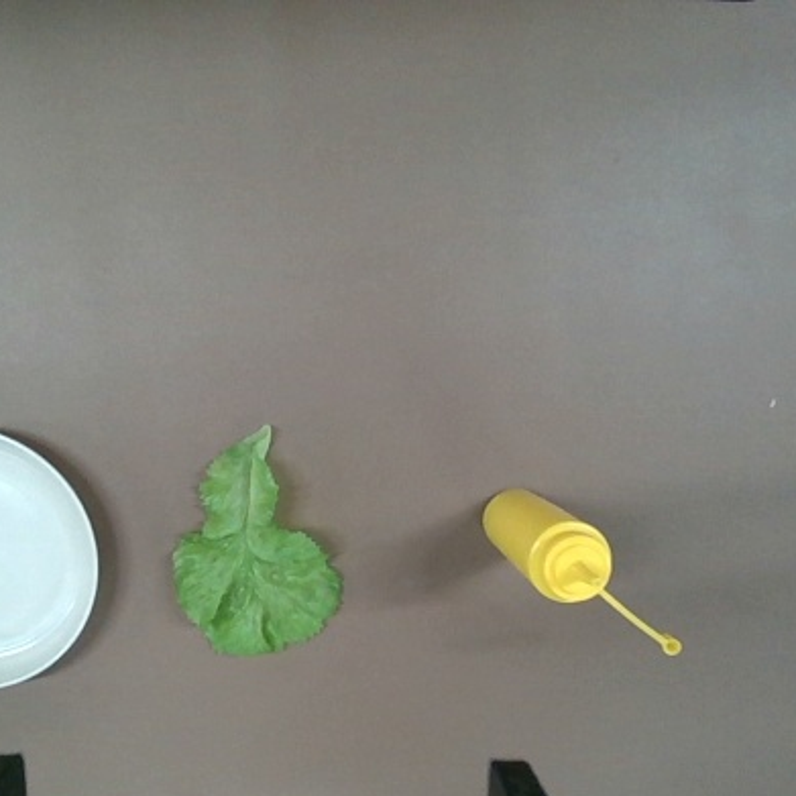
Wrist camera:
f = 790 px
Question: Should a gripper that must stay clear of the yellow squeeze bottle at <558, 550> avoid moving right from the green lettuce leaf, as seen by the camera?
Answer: yes

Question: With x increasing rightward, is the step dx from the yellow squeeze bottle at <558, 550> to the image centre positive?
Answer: no

